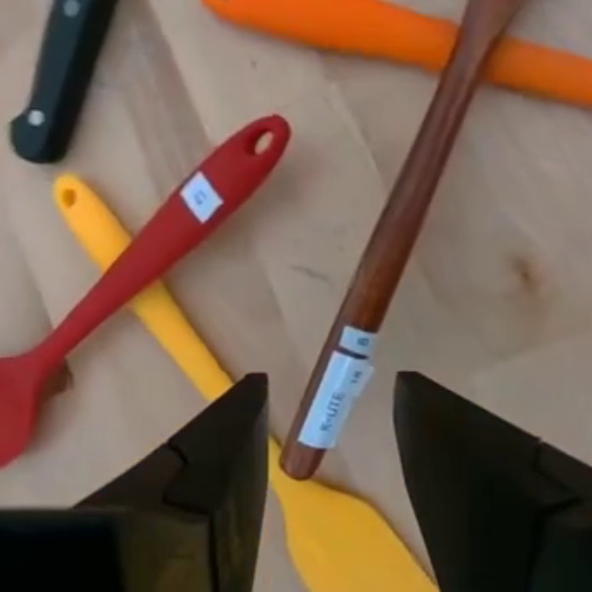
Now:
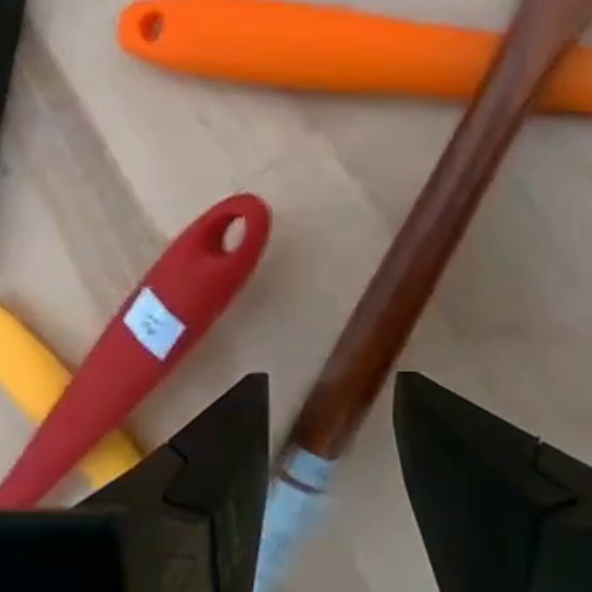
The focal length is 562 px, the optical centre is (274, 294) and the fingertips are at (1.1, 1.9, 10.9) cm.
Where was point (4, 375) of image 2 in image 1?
[83, 233]
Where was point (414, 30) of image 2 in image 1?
[404, 15]
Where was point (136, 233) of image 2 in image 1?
[191, 139]
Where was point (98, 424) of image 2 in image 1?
[149, 270]
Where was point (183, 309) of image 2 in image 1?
[223, 189]
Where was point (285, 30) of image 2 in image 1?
[319, 4]
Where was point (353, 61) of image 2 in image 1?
[362, 32]
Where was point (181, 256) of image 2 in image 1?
[226, 152]
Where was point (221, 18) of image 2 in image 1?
out of view
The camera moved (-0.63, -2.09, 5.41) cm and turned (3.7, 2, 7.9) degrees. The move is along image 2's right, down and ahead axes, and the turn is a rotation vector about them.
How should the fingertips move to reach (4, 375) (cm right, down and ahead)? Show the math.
Same point in image 1: (83, 233)
Lens distortion: small
Without the rotation = (83, 233) rotated by (-3.7, -2, -7.9) degrees = (57, 297)
Shift in y = 297 − 375 = -78 px
Pixels from centre = 297 − 294 = 3 px
Depth = (focal length × move down − pixels from centre × move ahead) ÷ shift = (562 × (-2.09) − 3 × 5.41) ÷ (-78) = (-1174.58 − 16.23) ÷ (-78) = -1190.81 ÷ (-78) = 15.3 cm
Right of the camera = (x − centre x) × depth ÷ focal length = (4 − 274) × 15.3 ÷ 562 = -7.4 cm
Down from the camera = (y − centre y) × depth ÷ focal length = (375 − 294) × 15.3 ÷ 562 = 2.2 cm
Offset = (right, down, depth) − fingertips = (-7.4, 2.2, 15.3) − (1.1, 1.9, 10.9) = (-8.5, 0.3, 4.4) cm
Between the fingers? no
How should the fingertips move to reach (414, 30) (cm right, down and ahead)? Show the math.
Same point in image 1: (404, 15)
Lens distortion: small
Without the rotation = (404, 15) rotated by (-3.7, -2, -7.9) degrees = (344, 47)
Shift in x = 344 − 414 = -70 px
Pixels from centre = 344 − 274 = 70 px
Depth = (focal length × move right − pixels from centre × move ahead) ÷ shift = (562 × (-0.63) − 70 × 5.41) ÷ (-70) = (-354.06 − 378.7) ÷ (-70) = -732.76 ÷ (-70) = 10.5 cm
Right of the camera = (x − centre x) × depth ÷ focal length = (414 − 274) × 10.5 ÷ 562 = 2.6 cm
Down from the camera = (y − centre y) × depth ÷ focal length = (30 − 294) × 10.5 ÷ 562 = -4.9 cm
Offset = (right, down, depth) − fingertips = (2.6, -4.9, 10.5) − (1.1, 1.9, 10.9) = (1.5, -6.8, -0.4) cm
Between the fingers? no
